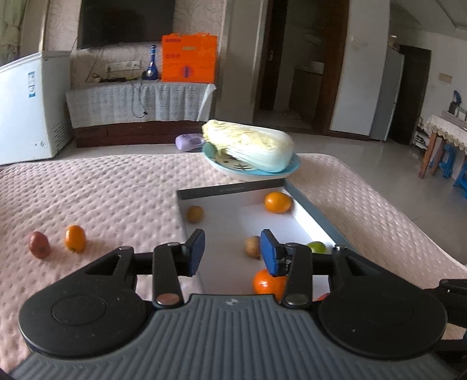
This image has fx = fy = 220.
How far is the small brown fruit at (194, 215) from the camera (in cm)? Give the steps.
Actual size: about 2.5 cm
Edges: (194, 205), (194, 223)
Size in the image = 223 - 205 = 18 px
Depth = focal length * actual size / size in the image = 220 * 2.5 / 18 = 30.6 cm
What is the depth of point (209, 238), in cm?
26.9
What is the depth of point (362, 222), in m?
0.33
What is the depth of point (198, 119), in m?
1.67
